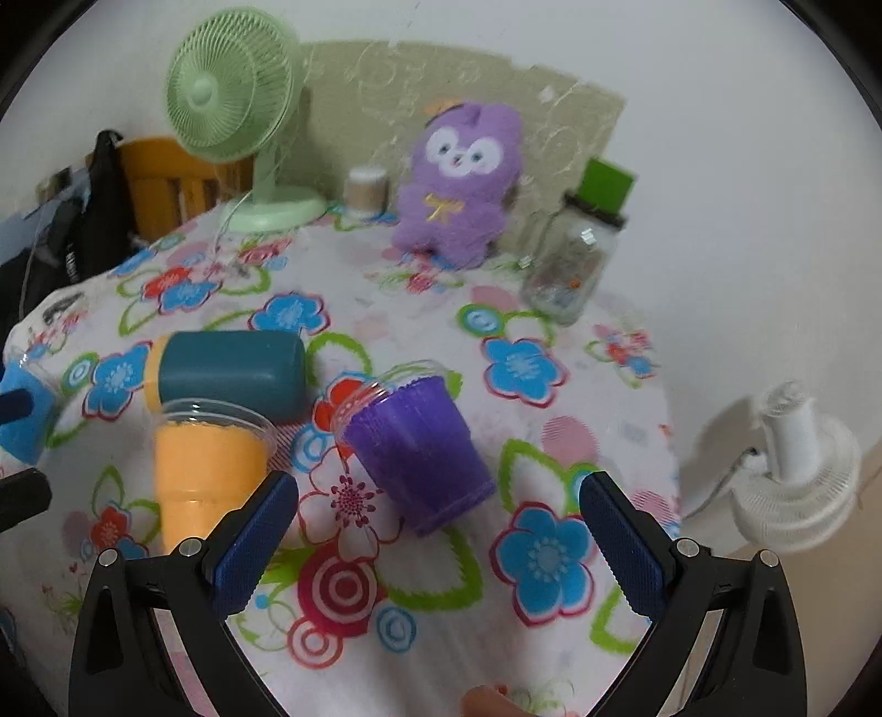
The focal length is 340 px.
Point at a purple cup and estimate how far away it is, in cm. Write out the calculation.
Pixel: (419, 447)
Opposite edges: (383, 394), (462, 514)
Apparent span = sqrt((462 - 383)^2 + (514 - 394)^2) = 144 px
Real span ≈ 7.3 cm
Distance from the camera = focal length * real span / apparent span = 340 * 7.3 / 144 = 17.2 cm
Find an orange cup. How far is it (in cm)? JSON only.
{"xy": [207, 464], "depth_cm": 12.6}
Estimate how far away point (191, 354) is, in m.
0.171
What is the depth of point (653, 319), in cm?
46.0
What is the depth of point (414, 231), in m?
0.388
